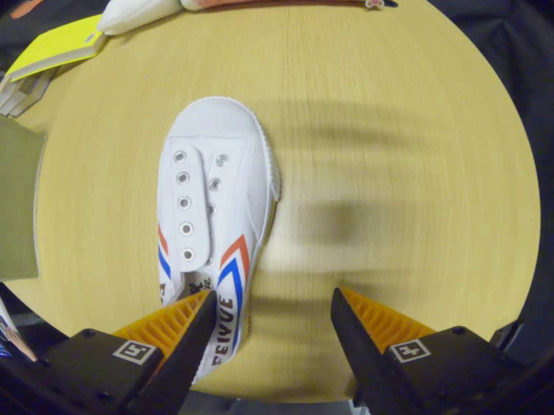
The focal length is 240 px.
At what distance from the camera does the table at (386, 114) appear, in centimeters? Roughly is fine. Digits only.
18
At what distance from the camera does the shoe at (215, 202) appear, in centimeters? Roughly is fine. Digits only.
15
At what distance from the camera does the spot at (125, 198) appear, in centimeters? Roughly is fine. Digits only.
19
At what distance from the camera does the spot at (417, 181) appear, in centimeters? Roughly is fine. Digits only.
17
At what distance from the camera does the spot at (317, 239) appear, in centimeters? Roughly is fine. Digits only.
17
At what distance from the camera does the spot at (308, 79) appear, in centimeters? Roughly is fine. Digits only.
20
